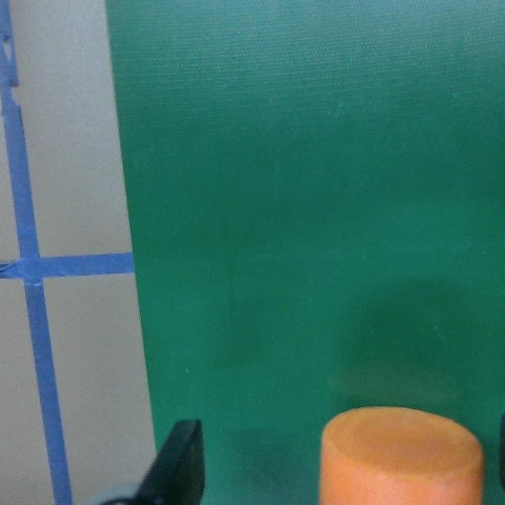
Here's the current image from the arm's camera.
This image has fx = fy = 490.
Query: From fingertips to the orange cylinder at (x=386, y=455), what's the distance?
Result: 0.028 meters
